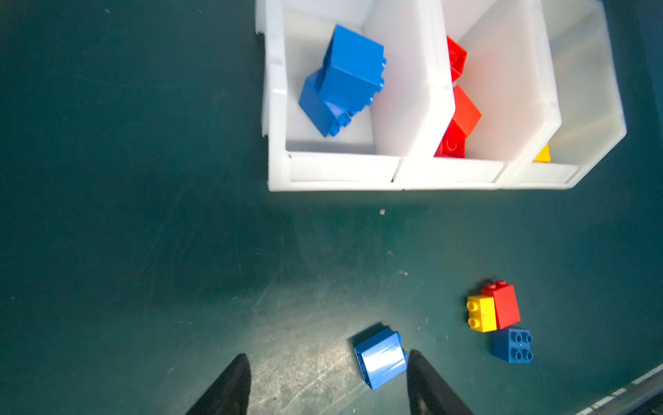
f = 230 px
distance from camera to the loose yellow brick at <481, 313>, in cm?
23.9 centimeters
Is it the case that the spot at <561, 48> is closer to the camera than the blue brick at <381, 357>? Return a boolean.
false
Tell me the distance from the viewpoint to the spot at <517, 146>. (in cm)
21.9 centimeters
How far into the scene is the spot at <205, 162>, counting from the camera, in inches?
7.3 inches
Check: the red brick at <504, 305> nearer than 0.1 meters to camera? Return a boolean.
false
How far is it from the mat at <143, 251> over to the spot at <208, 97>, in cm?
12.3 centimeters
